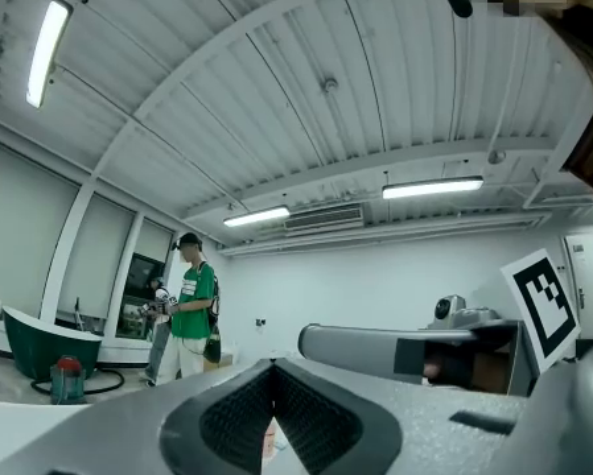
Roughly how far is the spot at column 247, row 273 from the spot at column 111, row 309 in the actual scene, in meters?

2.75 metres

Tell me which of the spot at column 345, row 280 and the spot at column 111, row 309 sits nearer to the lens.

the spot at column 111, row 309

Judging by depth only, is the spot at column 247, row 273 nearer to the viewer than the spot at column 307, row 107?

no

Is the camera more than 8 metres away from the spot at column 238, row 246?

no

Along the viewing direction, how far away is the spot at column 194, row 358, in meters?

1.32 metres

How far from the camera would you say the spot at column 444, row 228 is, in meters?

2.85 metres

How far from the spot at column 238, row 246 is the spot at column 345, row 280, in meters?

2.29 metres

